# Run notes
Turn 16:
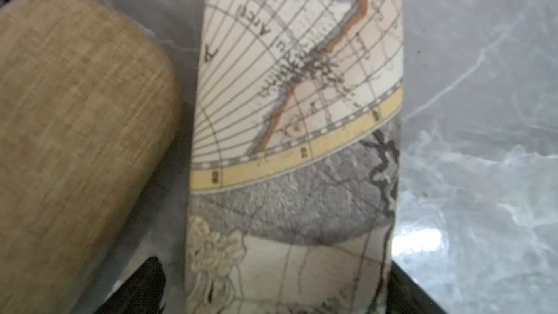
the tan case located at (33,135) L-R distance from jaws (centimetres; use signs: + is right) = -6
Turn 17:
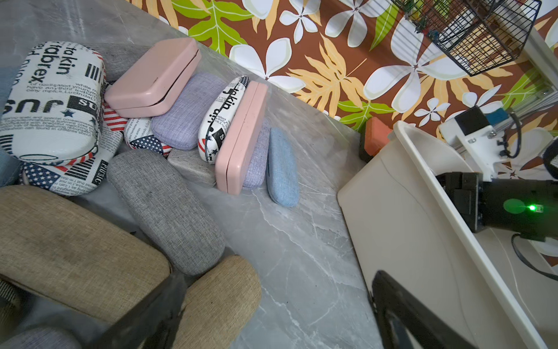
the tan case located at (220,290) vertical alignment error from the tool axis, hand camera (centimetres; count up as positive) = -10
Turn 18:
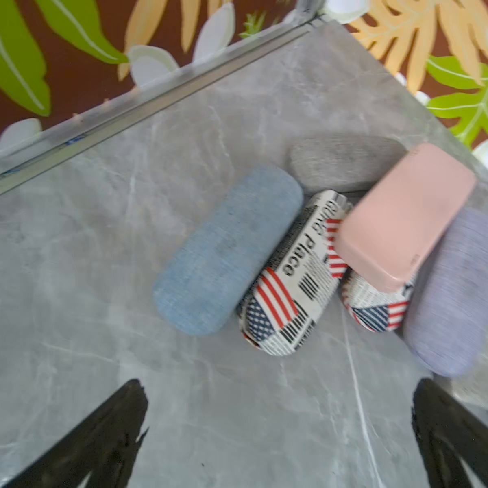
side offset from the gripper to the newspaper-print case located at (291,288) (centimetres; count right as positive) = +1
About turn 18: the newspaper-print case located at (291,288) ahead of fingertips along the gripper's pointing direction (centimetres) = 12
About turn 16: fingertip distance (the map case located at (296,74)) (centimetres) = 7
